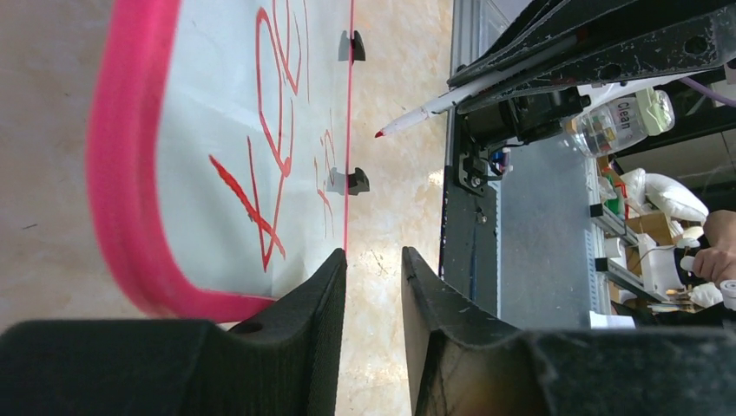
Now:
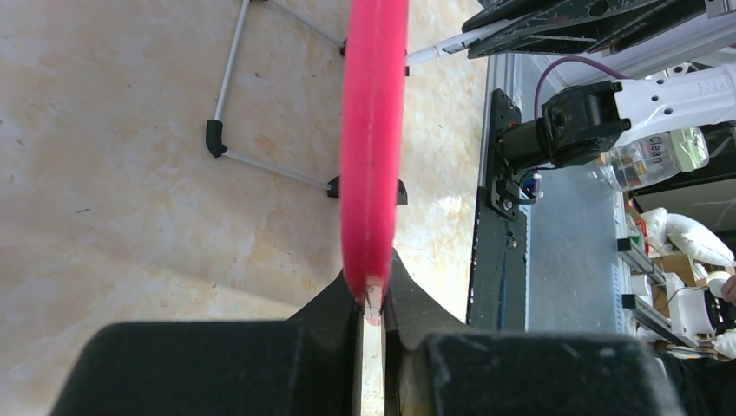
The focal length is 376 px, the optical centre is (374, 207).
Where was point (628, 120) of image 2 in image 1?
[588, 97]
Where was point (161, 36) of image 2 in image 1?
[96, 40]
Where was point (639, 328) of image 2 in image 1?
[614, 289]
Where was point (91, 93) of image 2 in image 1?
[25, 105]
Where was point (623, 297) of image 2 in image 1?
[596, 261]
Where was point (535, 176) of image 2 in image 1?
[503, 150]
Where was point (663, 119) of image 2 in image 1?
[621, 89]
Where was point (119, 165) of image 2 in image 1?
[64, 178]
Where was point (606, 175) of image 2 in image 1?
[577, 143]
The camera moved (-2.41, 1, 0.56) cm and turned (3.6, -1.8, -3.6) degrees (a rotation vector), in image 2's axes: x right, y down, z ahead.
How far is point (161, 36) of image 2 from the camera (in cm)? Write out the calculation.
Same point in image 1: (96, 40)
Lens distortion: small
With the camera's turn undone = (96, 40) rotated by (-3.6, 1.8, 3.6) degrees = (130, 55)
Disparity in x = 130 - 161 = -31 px
Pixels from centre = 130 - 374 = -244 px
Depth = (focal length · move right - pixels from centre · move ahead) / disparity = (376 · (-2.41) - (-244) · 0.56) / (-31) = (-906.16 - (-136.64)) / (-31) = -769.52 / (-31) = 24.8 cm
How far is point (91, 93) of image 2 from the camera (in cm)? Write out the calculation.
Same point in image 1: (25, 105)
Lens distortion: small
With the camera's turn undone = (25, 105) rotated by (-3.6, 1.8, 3.6) degrees = (58, 112)
Disparity in x = 58 - 91 = -33 px
Pixels from centre = 58 - 374 = -316 px
Depth = (focal length · move right - pixels from centre · move ahead) / disparity = (376 · (-2.41) - (-316) · 0.56) / (-33) = (-906.16 - (-176.96)) / (-33) = -729.2 / (-33) = 22.1 cm
